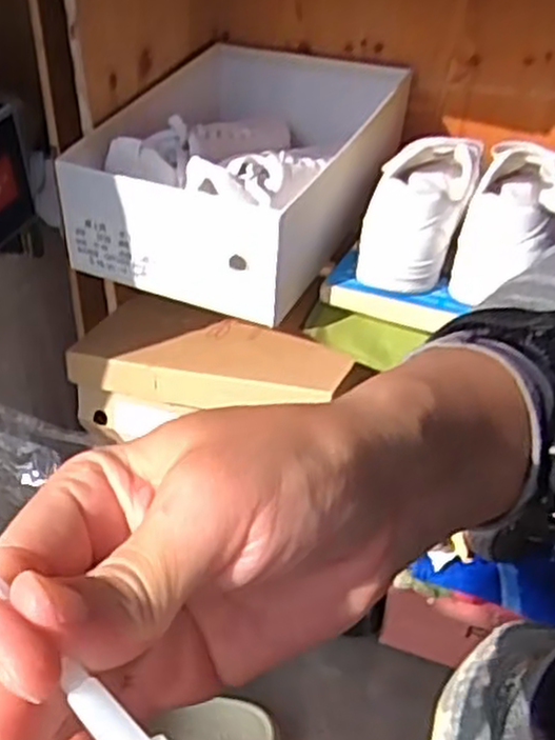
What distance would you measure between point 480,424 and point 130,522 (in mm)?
111

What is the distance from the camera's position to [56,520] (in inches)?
6.95

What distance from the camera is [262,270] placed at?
0.633m

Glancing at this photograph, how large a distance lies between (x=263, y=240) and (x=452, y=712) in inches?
14.72

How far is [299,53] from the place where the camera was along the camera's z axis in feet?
2.764

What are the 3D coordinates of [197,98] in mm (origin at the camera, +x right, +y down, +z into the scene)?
(-83, -256, 814)

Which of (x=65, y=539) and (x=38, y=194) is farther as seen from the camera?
(x=38, y=194)

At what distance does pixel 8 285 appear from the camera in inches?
33.18

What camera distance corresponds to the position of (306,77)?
0.843 meters

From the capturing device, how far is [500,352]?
0.268 meters

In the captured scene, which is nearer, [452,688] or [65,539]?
[65,539]

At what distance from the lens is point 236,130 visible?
30.93 inches

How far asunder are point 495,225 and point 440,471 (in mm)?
427

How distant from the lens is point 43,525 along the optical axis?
0.174 m

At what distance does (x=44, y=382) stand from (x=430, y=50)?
529 millimetres

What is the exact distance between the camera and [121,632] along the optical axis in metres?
0.157

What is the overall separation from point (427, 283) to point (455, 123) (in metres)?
0.221

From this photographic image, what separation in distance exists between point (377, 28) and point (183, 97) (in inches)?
7.12

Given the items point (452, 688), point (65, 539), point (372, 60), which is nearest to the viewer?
point (65, 539)

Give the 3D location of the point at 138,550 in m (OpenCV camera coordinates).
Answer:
(-0.030, 0.039, 0.167)

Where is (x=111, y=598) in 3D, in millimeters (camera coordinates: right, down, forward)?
(-35, 48, 160)

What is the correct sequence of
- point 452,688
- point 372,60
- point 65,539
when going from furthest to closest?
point 372,60 > point 452,688 > point 65,539
